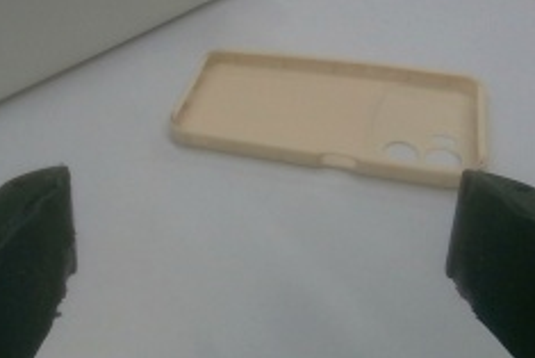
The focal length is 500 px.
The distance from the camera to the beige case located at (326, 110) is 28.9 centimetres.
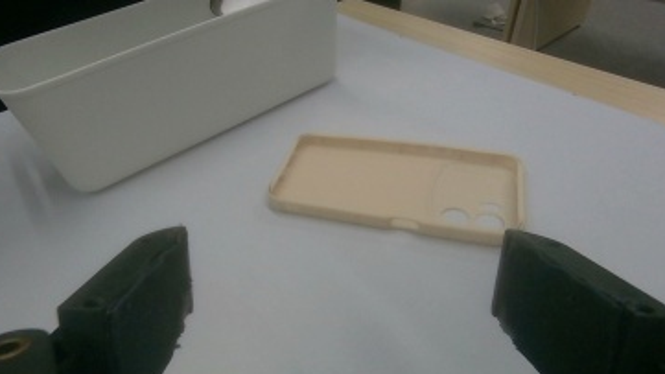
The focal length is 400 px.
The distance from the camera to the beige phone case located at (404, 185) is 28.6 centimetres.
